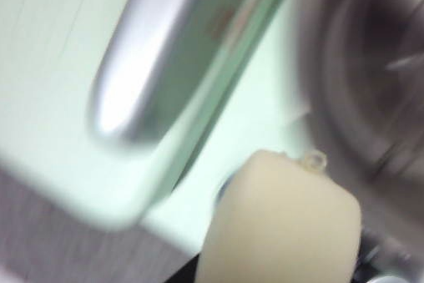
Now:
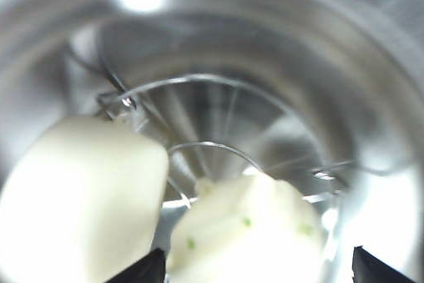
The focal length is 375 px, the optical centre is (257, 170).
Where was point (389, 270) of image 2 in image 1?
on the gripper
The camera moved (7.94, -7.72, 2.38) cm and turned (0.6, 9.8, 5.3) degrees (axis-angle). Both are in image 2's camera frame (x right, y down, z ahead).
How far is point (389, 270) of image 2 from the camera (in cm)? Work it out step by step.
Same point in image 1: it moves with the camera, so can't triangulate
Depth: about 10.3 cm
